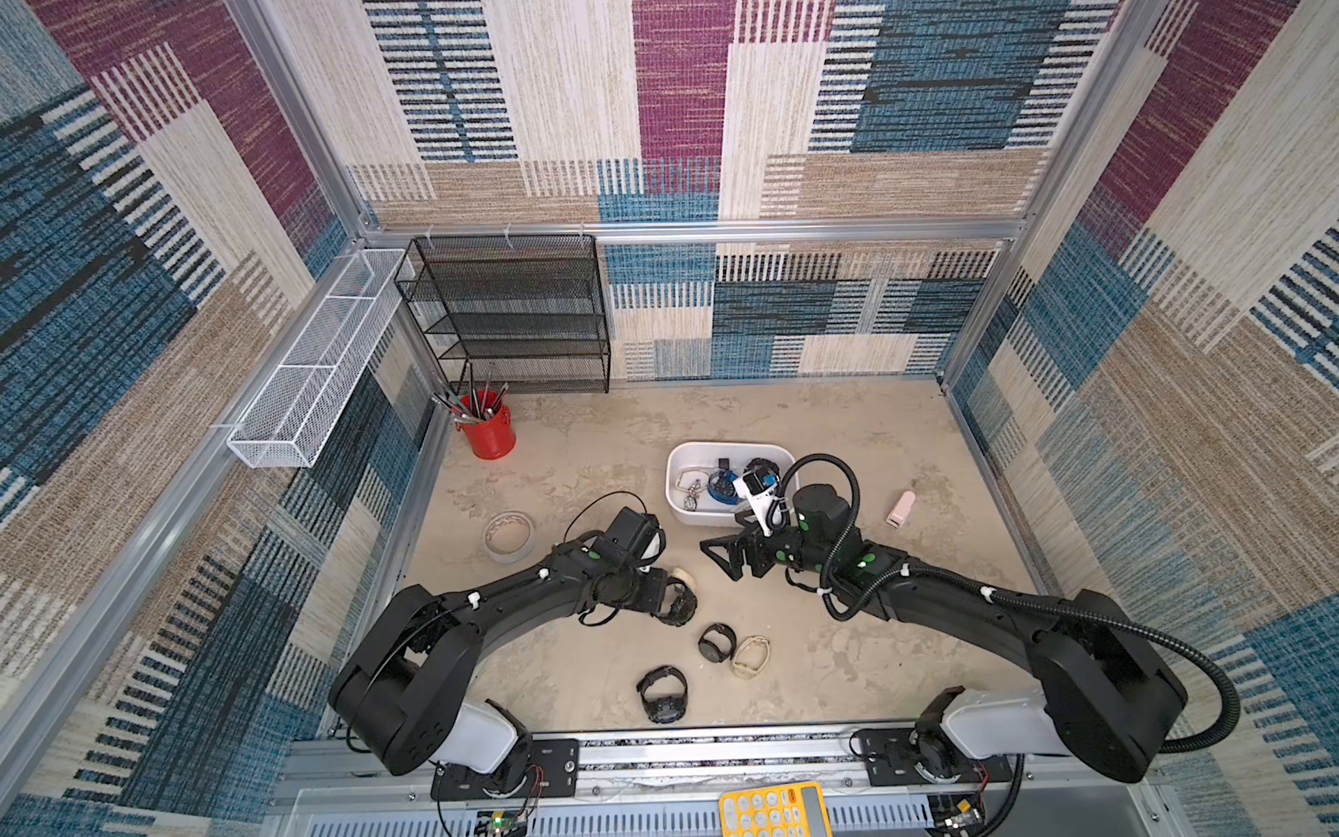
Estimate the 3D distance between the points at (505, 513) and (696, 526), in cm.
36.5
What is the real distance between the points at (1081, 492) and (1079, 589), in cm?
16.1
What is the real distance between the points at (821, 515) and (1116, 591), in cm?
53.8
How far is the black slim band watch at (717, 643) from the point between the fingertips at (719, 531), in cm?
18.6
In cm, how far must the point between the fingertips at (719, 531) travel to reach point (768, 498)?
12.7
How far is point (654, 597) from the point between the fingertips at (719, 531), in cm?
14.2
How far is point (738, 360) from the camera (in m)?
1.231
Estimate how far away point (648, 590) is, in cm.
79.5
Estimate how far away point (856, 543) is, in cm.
67.8
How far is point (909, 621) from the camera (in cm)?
59.7
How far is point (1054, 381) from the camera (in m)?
0.926
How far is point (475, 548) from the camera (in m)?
0.970
